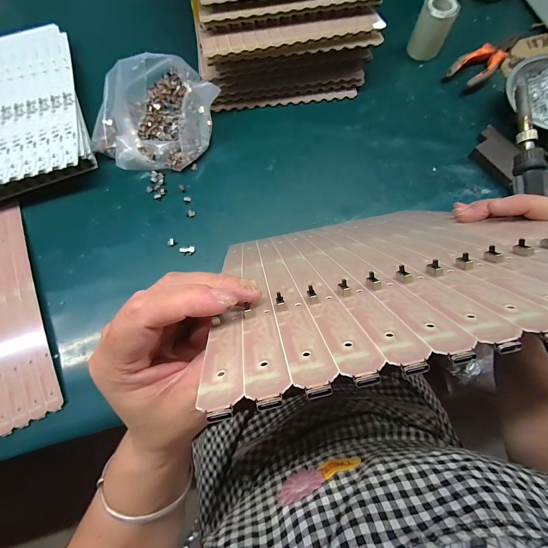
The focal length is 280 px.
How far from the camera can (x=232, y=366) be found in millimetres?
114

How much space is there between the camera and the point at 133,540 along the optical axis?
0.207 meters

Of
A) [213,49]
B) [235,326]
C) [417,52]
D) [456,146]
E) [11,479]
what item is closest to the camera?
[235,326]

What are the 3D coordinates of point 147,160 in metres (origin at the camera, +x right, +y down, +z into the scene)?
(-0.173, -0.156, 0.389)

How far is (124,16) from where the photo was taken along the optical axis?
546 mm

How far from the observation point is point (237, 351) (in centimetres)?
12.3

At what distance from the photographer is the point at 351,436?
1.052ft

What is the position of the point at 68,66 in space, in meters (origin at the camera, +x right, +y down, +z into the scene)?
(-0.318, -0.322, 0.440)

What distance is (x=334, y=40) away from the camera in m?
0.372

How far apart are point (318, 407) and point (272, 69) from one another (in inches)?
17.84

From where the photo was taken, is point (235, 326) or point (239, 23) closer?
point (235, 326)

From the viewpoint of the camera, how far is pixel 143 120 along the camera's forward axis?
0.413 m

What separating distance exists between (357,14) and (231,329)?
1.508 ft

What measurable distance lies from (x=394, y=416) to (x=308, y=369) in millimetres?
309

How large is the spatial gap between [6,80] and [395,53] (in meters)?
0.604

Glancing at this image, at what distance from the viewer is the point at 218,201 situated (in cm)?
38.6

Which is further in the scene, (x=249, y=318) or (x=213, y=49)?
(x=213, y=49)

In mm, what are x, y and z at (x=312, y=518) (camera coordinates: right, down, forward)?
(26, 166, 192)

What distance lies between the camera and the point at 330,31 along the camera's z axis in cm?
36.9

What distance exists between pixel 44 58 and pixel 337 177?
493 millimetres

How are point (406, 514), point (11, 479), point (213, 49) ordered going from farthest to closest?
point (11, 479) > point (213, 49) > point (406, 514)

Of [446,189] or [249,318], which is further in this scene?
[446,189]

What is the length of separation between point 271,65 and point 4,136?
379 mm
